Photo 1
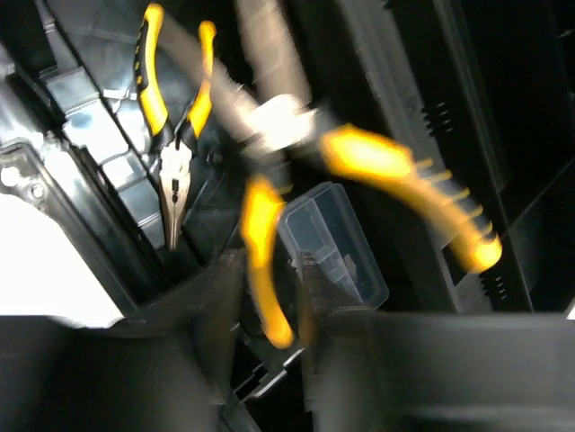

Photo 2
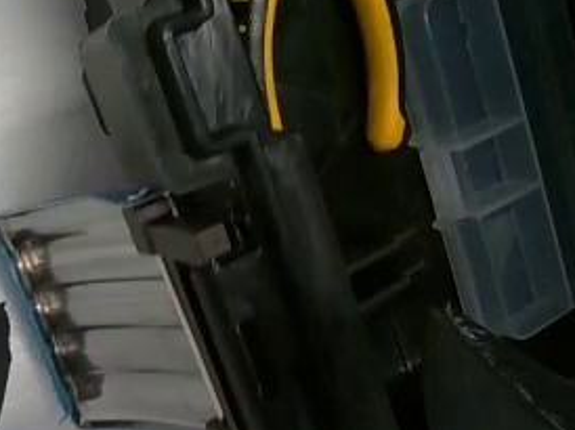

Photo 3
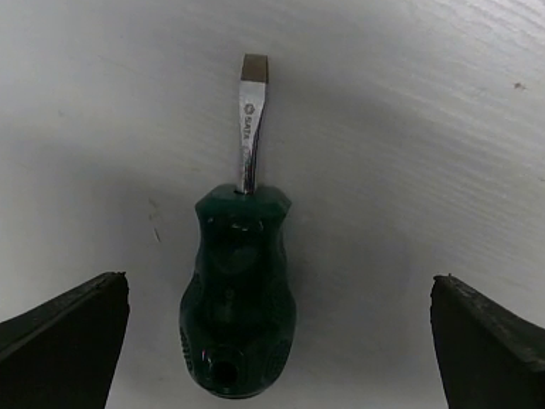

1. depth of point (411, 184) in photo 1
13 centimetres
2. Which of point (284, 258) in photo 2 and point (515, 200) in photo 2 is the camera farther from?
point (515, 200) in photo 2
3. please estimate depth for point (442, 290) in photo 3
13 centimetres
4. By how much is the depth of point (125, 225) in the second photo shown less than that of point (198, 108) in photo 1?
8 centimetres
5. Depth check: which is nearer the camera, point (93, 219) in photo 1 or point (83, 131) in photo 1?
point (93, 219) in photo 1
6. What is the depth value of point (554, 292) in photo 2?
30 centimetres
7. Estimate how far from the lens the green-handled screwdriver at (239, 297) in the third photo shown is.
15 centimetres
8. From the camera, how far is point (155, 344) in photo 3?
19 centimetres
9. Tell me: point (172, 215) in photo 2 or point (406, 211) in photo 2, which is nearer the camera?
point (172, 215) in photo 2
